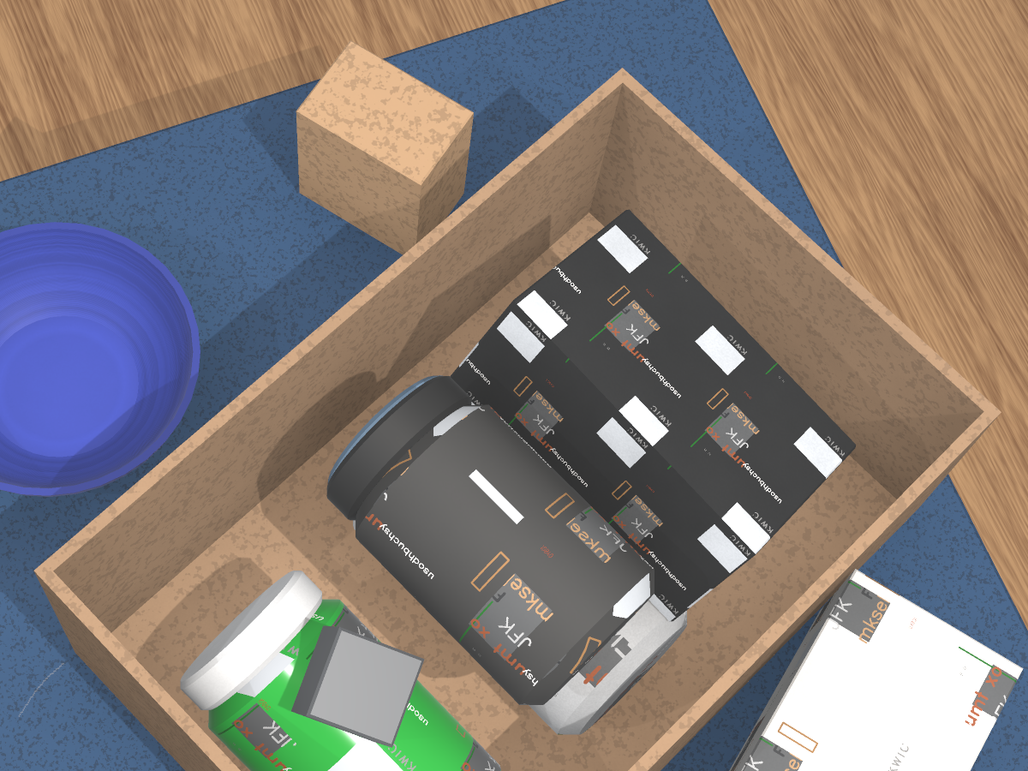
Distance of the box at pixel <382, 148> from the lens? 838 millimetres from the camera.
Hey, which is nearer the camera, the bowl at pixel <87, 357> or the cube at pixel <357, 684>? The cube is closer to the camera.
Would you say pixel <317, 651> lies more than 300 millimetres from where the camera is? Yes
